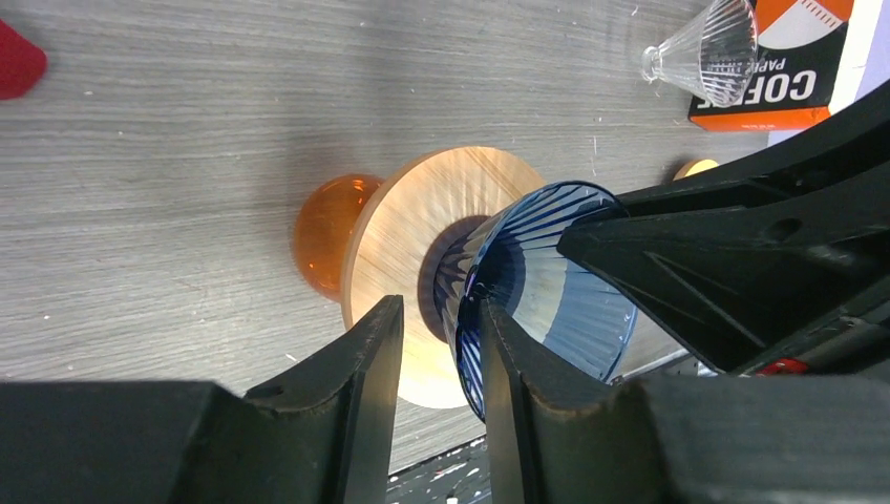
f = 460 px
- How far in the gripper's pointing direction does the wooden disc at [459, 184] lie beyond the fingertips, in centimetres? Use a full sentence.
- Looking down the gripper's axis, the fingertips are behind the wooden disc at [459, 184] by 6.3 centimetres.
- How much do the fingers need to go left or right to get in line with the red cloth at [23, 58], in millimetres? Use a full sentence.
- The left/right displacement of the red cloth at [23, 58] relative to the tool tip is 185 millimetres left.
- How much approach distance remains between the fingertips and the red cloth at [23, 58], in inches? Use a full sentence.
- In the gripper's forward direction, the gap from the tips to the red cloth at [23, 58] measures 4.5 inches.
